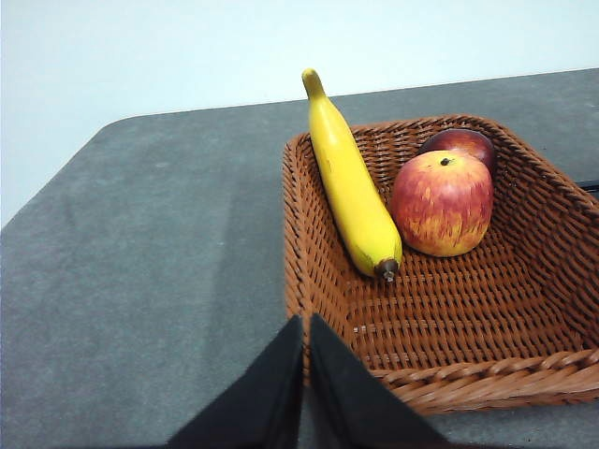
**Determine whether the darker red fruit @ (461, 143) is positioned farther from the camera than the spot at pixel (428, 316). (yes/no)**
Yes

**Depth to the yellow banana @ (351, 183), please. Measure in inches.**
Looks like 12.8 in.

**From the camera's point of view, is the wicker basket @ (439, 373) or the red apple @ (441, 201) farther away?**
My answer is the red apple.

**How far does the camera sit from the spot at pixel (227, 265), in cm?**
It's roughly 34.6 cm from the lens.

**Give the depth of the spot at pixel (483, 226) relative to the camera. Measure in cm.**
It's roughly 29.4 cm from the lens.

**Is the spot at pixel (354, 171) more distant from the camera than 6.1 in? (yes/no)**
Yes

